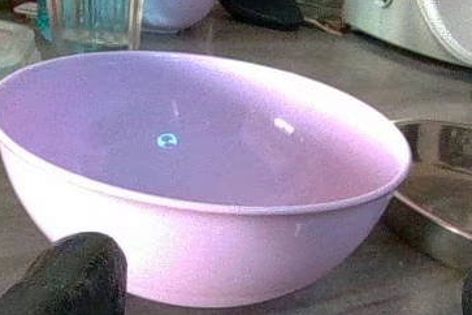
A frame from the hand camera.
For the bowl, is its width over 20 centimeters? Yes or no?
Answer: no
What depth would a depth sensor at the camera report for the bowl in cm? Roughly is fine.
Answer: about 24 centimeters
